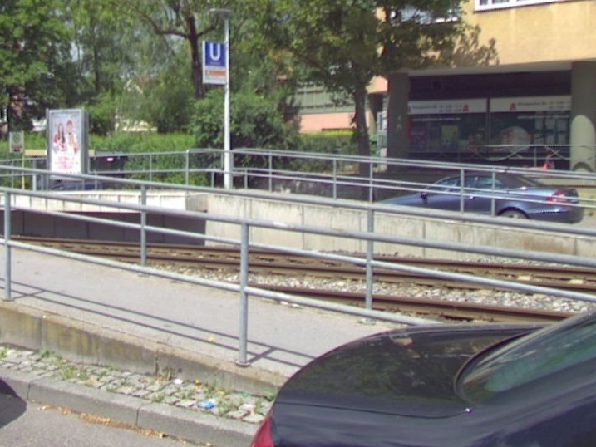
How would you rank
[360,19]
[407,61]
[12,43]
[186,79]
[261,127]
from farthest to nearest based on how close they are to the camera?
[12,43] > [186,79] > [261,127] > [407,61] > [360,19]

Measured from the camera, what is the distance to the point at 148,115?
4787cm

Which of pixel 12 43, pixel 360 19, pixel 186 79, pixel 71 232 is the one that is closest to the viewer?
pixel 71 232

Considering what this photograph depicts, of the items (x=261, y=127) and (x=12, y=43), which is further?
(x=12, y=43)

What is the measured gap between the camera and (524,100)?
99.0 feet

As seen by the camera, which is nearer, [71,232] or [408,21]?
[71,232]

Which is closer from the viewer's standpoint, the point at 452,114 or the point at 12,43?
the point at 452,114

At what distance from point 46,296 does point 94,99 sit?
187 feet

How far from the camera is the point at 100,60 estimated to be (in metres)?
63.5

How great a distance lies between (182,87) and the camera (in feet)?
160

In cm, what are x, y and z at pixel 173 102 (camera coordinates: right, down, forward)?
(-718, -672, 4684)

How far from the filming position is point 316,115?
6779 cm

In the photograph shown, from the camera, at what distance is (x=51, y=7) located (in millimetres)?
50518

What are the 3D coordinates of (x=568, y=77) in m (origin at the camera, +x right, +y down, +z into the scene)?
(8.83, -4.80, 29.71)

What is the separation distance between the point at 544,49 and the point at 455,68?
276cm

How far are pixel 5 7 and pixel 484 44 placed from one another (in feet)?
109

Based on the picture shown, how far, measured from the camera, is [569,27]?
25.7 m

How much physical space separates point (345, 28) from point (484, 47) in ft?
17.1

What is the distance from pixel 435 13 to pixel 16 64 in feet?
100

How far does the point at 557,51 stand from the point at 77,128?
46.9 ft

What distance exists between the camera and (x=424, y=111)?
3190 cm

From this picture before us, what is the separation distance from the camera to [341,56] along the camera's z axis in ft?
79.4

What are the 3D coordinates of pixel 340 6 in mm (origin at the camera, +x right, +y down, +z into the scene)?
(1221, -6374, 25290)
